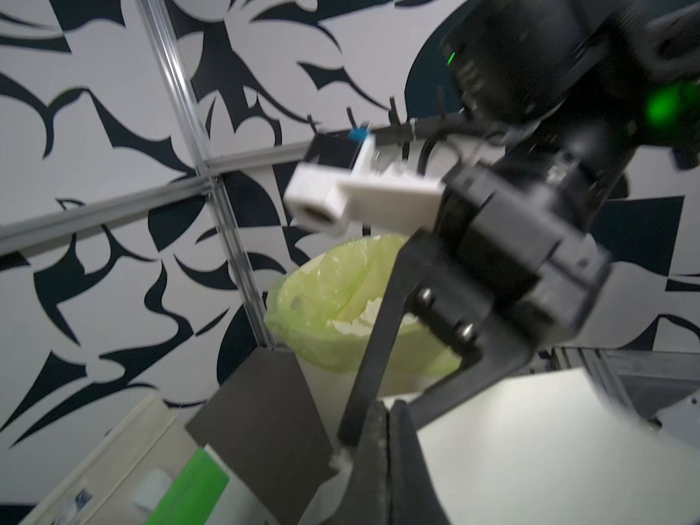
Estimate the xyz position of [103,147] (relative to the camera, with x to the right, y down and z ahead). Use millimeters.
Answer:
(-412, -184, 545)

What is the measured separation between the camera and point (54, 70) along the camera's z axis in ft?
1.597

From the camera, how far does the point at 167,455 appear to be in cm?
30.7

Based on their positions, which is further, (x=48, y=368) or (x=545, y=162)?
(x=48, y=368)

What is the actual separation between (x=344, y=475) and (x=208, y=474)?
0.357 ft

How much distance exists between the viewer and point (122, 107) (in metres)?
0.566

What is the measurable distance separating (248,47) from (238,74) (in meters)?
0.052

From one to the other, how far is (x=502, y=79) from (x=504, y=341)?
0.112m

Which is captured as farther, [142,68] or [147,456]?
[142,68]

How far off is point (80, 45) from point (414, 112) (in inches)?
21.47

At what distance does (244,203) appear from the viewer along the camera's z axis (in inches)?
28.88

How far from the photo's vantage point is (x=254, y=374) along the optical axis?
74.3 cm

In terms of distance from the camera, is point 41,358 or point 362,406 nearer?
point 362,406

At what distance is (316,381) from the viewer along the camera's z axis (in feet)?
1.067

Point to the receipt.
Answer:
(547, 432)

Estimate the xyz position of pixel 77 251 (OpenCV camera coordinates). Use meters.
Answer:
(-0.432, -0.017, 0.527)

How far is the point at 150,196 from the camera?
1.946ft

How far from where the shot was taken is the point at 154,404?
1.003 feet
